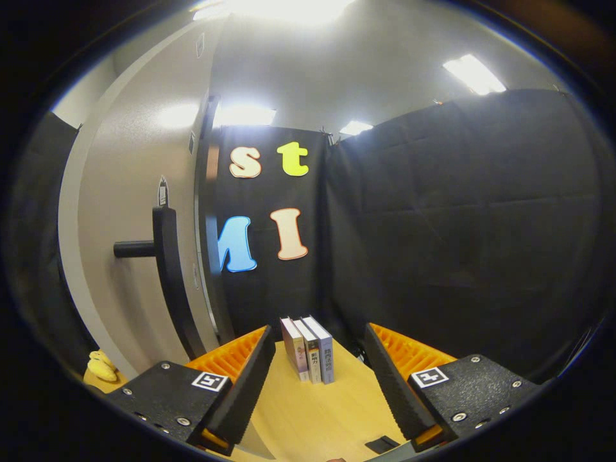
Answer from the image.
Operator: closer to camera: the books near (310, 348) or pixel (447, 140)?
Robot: The books near (310, 348).
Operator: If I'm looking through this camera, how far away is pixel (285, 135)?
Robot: 48.5 inches.
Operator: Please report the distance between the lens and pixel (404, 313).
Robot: 31.0 inches.
